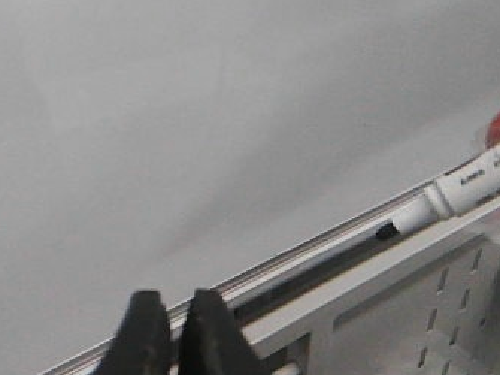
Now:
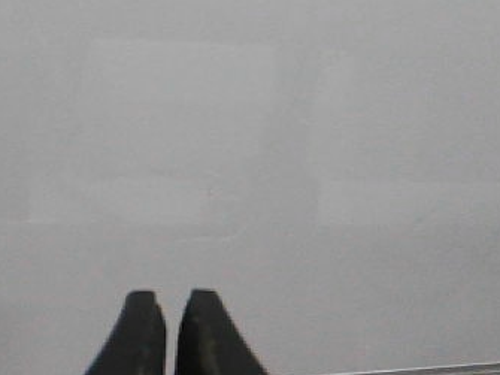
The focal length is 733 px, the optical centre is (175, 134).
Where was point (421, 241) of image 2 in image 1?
[86, 233]
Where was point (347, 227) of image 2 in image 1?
[0, 253]
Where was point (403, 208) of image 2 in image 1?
[55, 213]
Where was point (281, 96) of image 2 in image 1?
out of view
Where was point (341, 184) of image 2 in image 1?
out of view
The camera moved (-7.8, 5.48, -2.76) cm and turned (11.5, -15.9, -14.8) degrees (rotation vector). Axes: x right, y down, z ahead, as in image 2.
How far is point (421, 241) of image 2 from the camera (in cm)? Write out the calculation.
In image 1: (86, 233)
Lens distortion: small
Corrected for the turn = (86, 233) rotated by (-11.5, 15.9, 14.8) degrees = (246, 387)
Shift in x = 246 - 421 = -175 px
Pixels from centre = 246 - 175 = 71 px
Depth = (focal length × move right - pixels from centre × move ahead) / shift = (733 × (-7.8) - 71 × (-2.76)) / (-175) = (-5717.4 - (-195.96)) / (-175) = -5521.44 / (-175) = 31.6 cm
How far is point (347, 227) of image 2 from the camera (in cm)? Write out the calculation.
In image 1: (0, 253)
Lens distortion: small
Corrected for the turn = (0, 253) rotated by (-11.5, 15.9, 14.8) degrees = (158, 379)
Shift in x = 158 - 347 = -189 px
Pixels from centre = 158 - 175 = -17 px
Depth = (focal length × move right - pixels from centre × move ahead) / shift = (733 × (-7.8) - (-17) × (-2.76)) / (-189) = (-5717.4 - 46.92) / (-189) = -5764.32 / (-189) = 30.5 cm
